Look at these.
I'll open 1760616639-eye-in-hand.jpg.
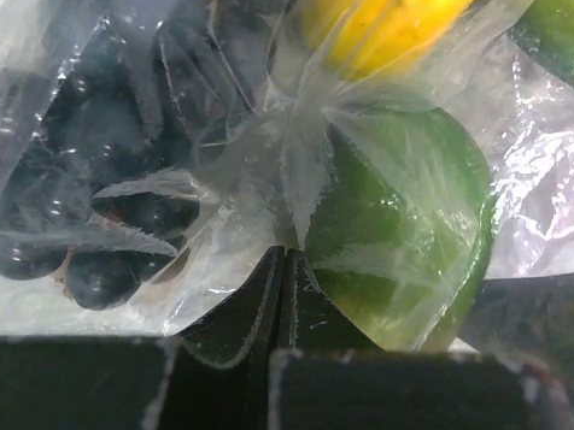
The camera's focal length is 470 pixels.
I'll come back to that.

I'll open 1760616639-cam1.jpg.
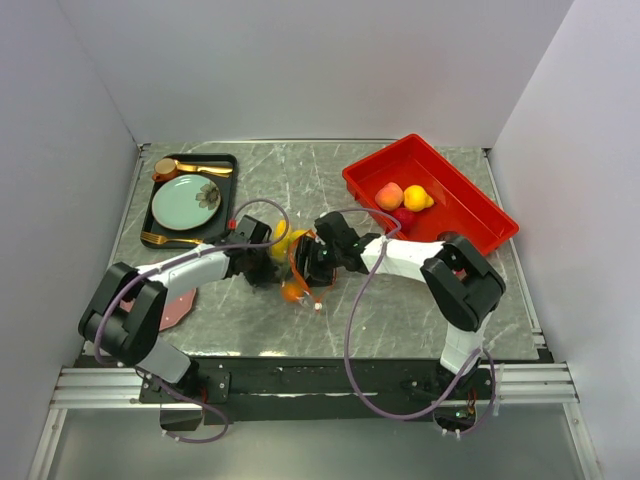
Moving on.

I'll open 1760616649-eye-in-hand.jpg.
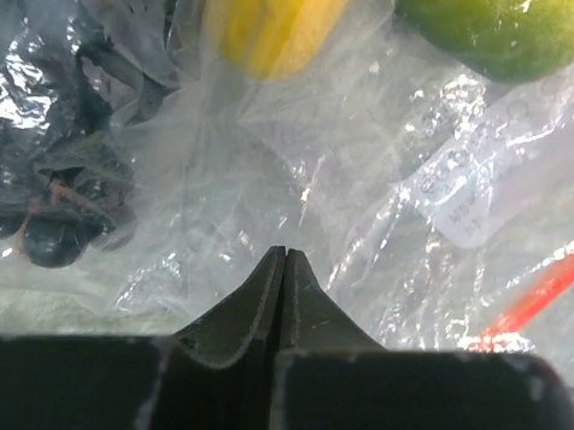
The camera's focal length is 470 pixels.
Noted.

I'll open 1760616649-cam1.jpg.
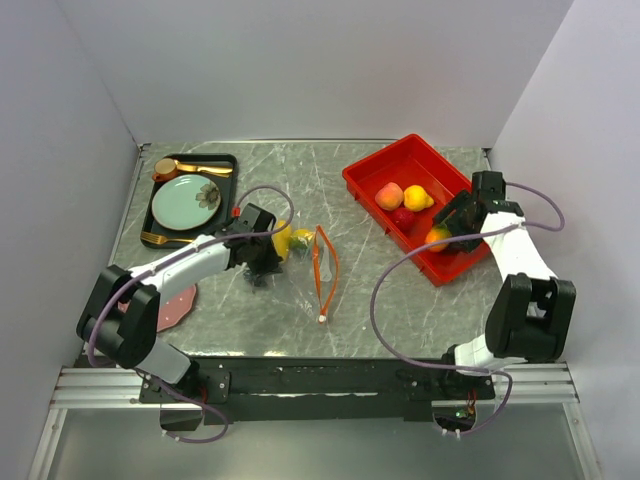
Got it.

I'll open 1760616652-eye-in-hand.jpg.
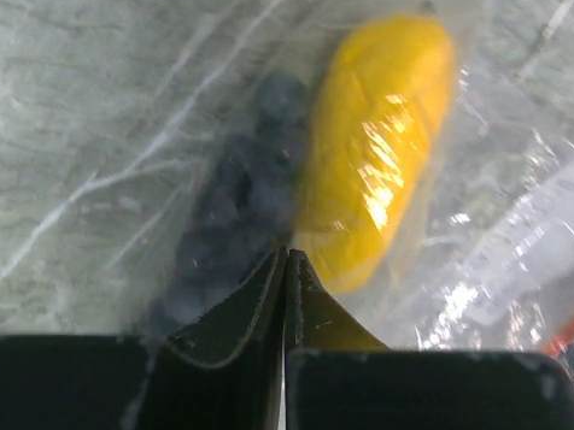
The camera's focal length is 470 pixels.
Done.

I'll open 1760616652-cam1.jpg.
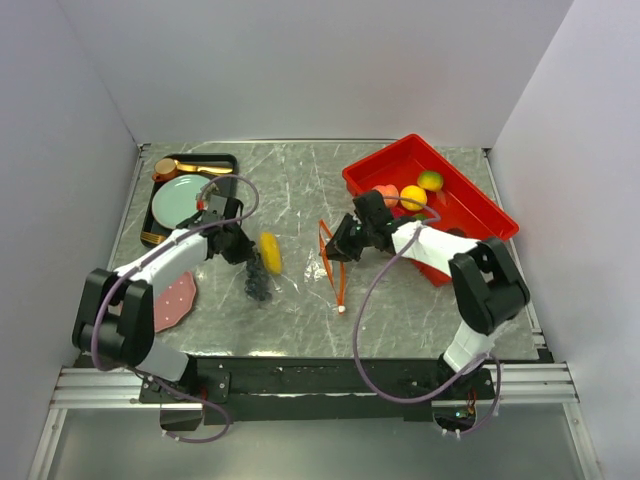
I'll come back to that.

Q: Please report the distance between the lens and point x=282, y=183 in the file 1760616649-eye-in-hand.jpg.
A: 0.206 m or so.
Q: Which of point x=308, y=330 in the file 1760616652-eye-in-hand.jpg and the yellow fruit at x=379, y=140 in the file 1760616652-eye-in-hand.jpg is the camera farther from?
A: The yellow fruit at x=379, y=140 in the file 1760616652-eye-in-hand.jpg lies farther out.
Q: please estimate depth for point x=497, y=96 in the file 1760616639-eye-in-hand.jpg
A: I'd estimate 0.173 m.
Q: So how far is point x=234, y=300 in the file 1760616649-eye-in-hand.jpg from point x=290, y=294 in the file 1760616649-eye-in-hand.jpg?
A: I'd say 0.012 m.
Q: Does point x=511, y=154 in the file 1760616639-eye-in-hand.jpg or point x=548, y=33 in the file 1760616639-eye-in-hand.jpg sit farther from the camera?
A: Farther: point x=511, y=154 in the file 1760616639-eye-in-hand.jpg
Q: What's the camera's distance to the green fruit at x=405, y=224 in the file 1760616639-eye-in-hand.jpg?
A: Around 0.135 m.
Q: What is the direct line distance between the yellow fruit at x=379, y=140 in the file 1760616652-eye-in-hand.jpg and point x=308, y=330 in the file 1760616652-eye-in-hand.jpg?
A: Close to 0.087 m.
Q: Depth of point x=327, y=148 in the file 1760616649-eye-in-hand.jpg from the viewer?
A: About 0.205 m.
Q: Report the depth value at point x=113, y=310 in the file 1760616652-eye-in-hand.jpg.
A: About 0.209 m from the camera.
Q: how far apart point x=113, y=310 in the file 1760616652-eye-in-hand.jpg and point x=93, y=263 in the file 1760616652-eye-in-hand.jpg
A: roughly 0.027 m
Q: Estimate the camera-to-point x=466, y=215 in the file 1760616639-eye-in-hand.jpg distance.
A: 0.141 m from the camera.
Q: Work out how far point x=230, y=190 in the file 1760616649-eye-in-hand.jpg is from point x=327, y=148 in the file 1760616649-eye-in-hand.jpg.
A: Close to 0.045 m.
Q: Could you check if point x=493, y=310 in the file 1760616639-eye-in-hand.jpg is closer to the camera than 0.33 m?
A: yes
